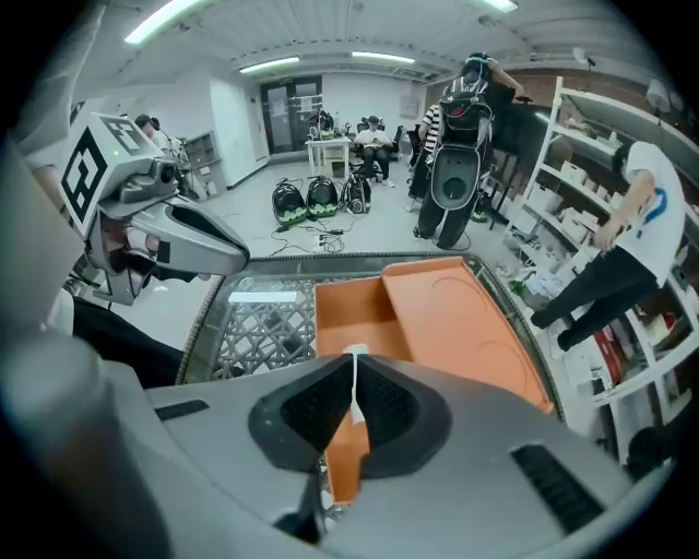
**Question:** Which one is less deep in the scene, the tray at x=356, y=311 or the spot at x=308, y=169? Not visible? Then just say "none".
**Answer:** tray at x=356, y=311

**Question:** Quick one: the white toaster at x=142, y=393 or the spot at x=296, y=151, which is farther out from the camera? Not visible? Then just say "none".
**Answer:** none

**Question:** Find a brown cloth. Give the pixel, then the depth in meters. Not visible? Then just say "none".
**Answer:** none

